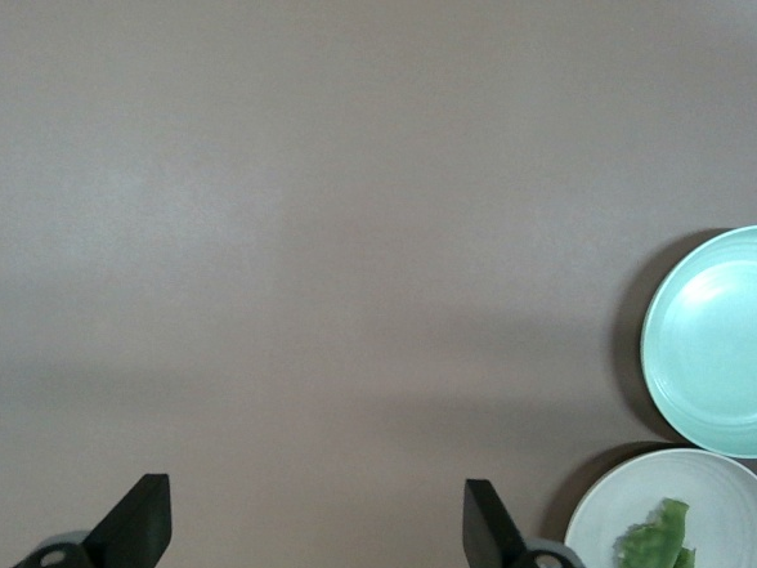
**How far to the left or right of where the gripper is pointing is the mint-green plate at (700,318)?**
It's 0.316 metres to the right.

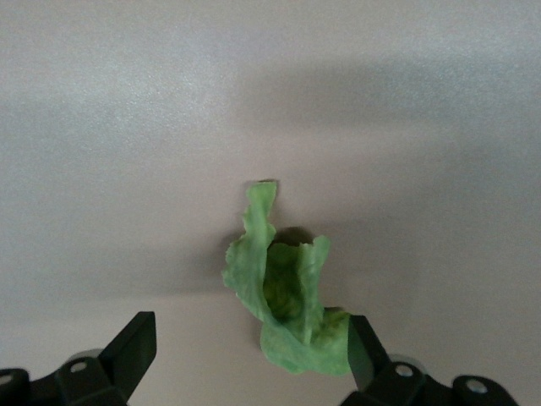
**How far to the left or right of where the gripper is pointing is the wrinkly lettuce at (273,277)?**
It's 0.010 metres to the right.

